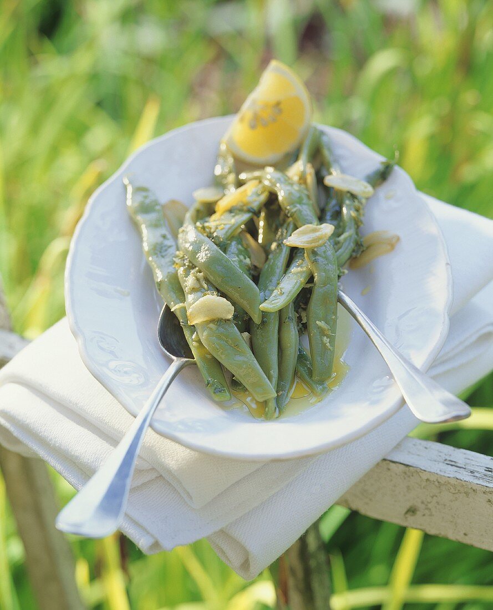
The breadth of the white ceramic plate is about 215 mm.
Seen from the camera, the pile of green beans lies at a depth of 573 mm.
For the lemon wedge at pixel (271, 117), the width is 46 mm.
Of the lemon wedge at pixel (271, 117) and the green bean at pixel (170, 281), the more remote from the camera is the lemon wedge.
